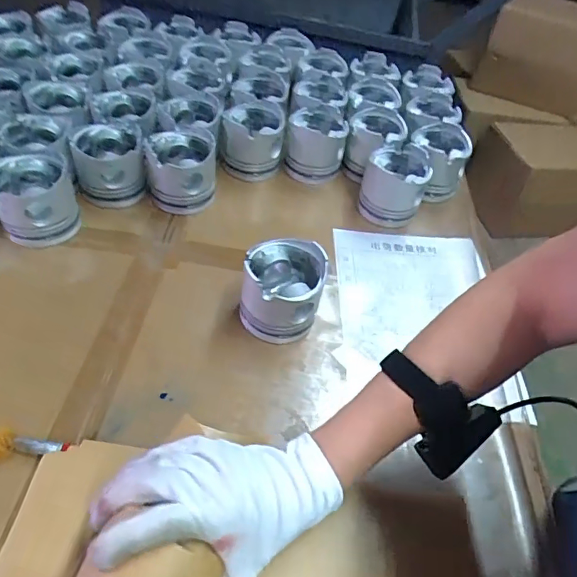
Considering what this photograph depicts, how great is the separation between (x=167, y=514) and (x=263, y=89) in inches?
30.33

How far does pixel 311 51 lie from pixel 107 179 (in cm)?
57.1

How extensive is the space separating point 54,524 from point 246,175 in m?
0.564

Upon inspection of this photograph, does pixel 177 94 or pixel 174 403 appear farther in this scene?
pixel 177 94

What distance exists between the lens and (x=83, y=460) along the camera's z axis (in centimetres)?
43.1

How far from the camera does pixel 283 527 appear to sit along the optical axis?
34.3 centimetres

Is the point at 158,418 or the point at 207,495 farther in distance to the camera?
the point at 158,418

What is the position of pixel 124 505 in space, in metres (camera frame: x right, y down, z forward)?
(-0.113, 0.150, 0.333)

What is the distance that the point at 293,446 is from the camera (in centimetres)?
38.2

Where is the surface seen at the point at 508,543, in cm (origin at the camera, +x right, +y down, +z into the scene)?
(20.7, 24.0, 45.5)

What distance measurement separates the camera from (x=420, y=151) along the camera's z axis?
77.3 centimetres

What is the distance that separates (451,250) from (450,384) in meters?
0.402

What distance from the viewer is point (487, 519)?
18.27 inches

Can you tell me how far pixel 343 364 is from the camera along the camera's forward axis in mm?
563

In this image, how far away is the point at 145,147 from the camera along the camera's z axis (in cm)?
65.3

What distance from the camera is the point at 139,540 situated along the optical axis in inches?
11.86

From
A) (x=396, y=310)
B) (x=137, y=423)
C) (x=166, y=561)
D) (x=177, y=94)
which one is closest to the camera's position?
(x=166, y=561)

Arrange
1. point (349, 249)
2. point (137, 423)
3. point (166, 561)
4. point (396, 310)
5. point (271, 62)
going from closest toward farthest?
point (166, 561) → point (137, 423) → point (396, 310) → point (349, 249) → point (271, 62)

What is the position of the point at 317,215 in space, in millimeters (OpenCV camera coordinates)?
(48, -122, 806)

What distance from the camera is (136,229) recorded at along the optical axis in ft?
2.331

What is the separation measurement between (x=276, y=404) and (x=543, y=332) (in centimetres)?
27.4

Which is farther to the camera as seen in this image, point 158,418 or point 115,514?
point 158,418

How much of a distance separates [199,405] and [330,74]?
2.364 feet
